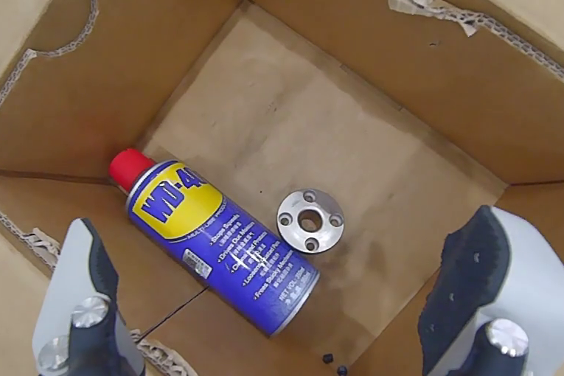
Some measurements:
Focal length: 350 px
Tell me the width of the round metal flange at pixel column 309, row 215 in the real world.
around 54 mm
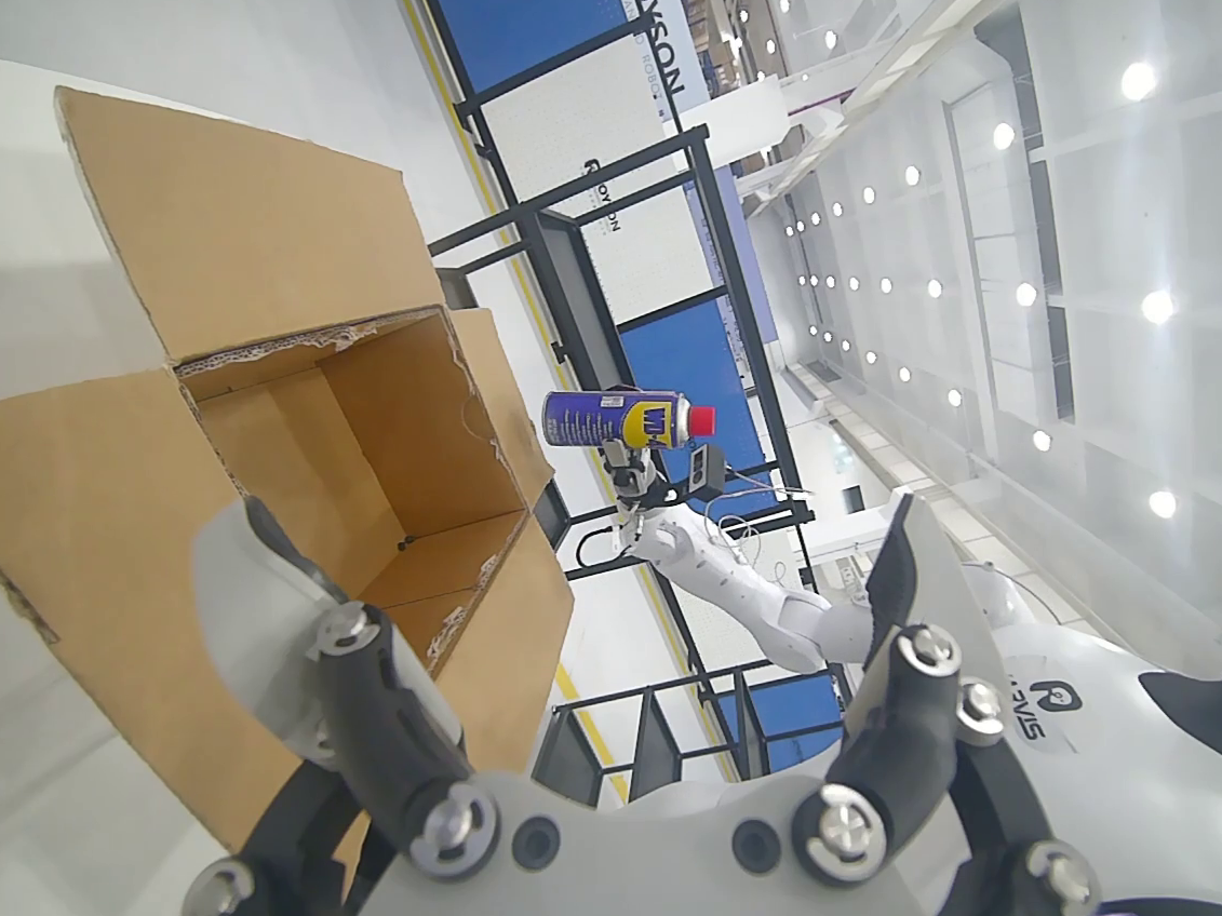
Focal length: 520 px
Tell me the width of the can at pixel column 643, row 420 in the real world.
around 61 mm
